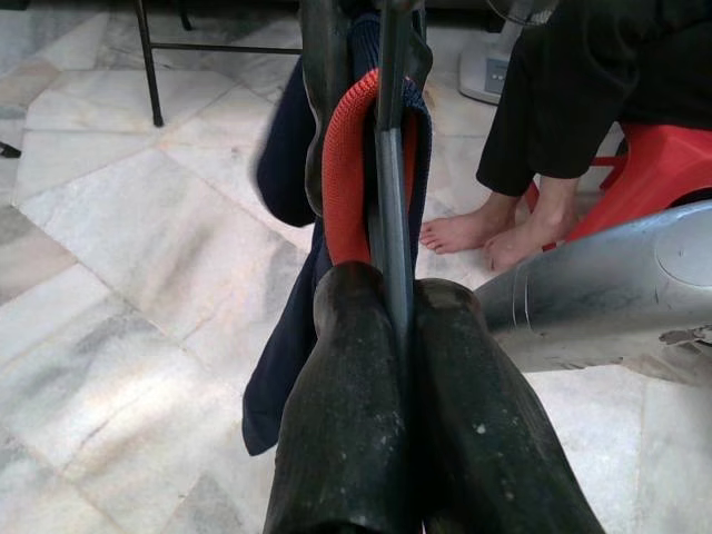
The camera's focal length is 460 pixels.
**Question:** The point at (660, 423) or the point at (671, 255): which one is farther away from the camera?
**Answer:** The point at (660, 423)

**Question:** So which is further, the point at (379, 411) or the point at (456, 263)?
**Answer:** The point at (456, 263)

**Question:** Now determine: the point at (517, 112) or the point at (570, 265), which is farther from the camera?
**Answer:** The point at (517, 112)

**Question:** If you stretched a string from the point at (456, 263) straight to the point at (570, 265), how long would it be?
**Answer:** 0.719 m

